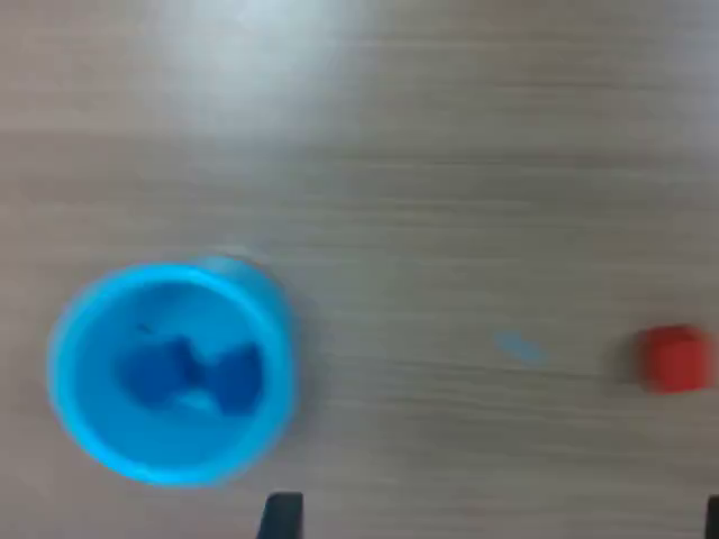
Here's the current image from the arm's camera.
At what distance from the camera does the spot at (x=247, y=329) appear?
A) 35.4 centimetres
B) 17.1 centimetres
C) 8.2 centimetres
A
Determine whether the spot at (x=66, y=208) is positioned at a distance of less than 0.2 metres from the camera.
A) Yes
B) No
B
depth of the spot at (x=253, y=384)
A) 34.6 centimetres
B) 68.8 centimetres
A
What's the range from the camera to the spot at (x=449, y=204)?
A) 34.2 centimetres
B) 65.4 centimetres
A
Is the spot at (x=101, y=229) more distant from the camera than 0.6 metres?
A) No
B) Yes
A
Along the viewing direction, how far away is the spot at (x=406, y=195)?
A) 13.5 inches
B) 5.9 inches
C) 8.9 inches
A
